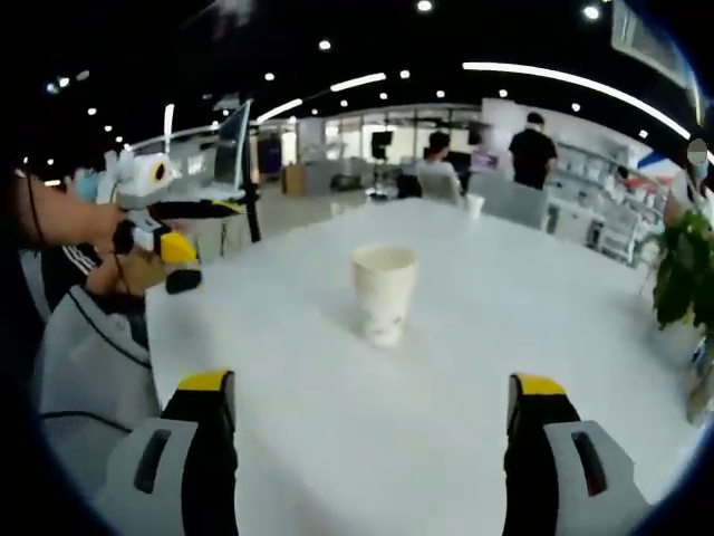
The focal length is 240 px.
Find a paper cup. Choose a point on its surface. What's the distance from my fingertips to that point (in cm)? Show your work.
Where the fingertips would meet: pixel (388, 367), depth ≈ 12.8 cm
Paper cup: pixel (387, 312), depth ≈ 27.4 cm
Forward = object depth − fingertip depth = 27.4 − 12.8 = 14.6 cm
Right of the fingertips ≈ 1.1 cm
Down from the fingertips ≈ -0.8 cm
Total distance = √(forward² + right² + down²) = √(14.6² + 1.1² + (-0.8)²) = 14.7 cm
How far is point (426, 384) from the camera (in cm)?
24.2
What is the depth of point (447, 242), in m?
0.63
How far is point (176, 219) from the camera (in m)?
0.25
